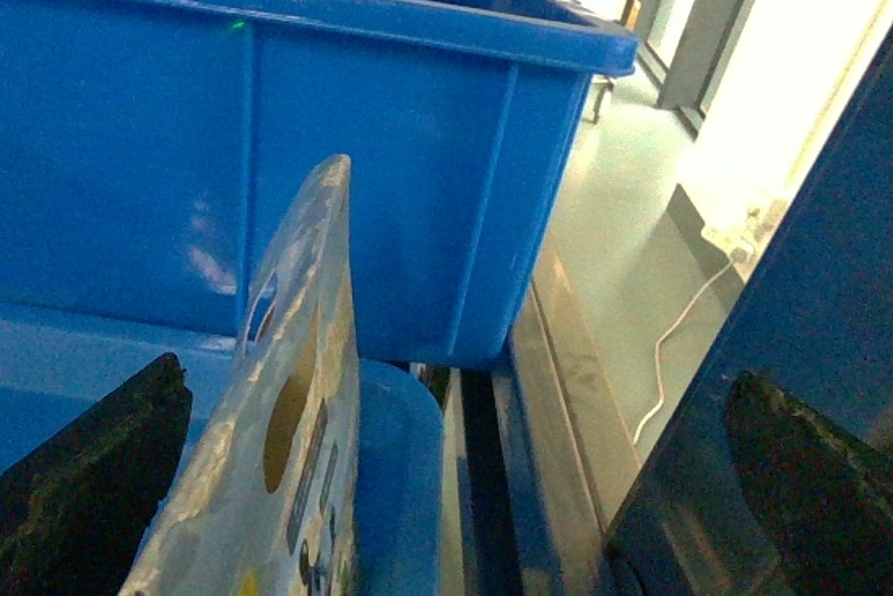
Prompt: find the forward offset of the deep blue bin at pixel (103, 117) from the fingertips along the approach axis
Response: approximately 0.163 m

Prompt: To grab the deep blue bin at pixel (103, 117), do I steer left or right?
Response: left

